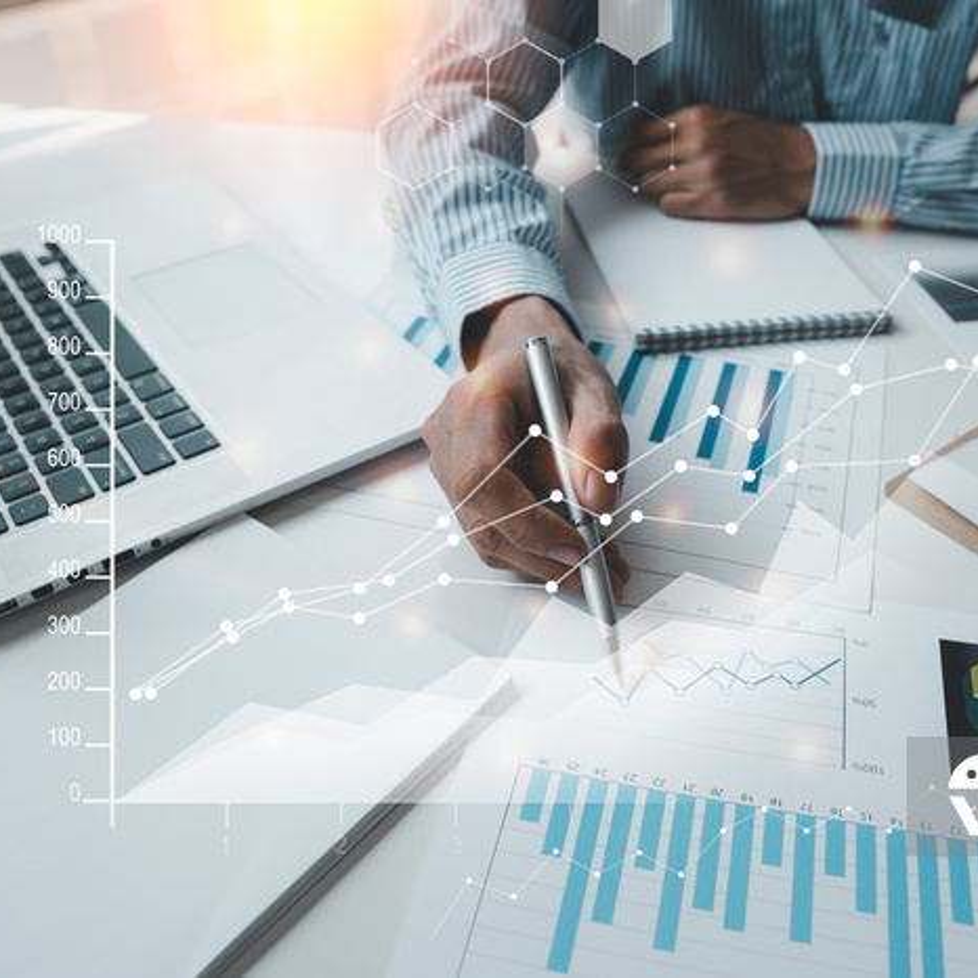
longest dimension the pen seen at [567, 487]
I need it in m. 0.153
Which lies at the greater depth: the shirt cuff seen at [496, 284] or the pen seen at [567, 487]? shirt cuff
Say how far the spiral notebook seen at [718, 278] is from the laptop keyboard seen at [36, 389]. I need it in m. 0.366
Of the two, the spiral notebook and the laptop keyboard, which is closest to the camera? laptop keyboard
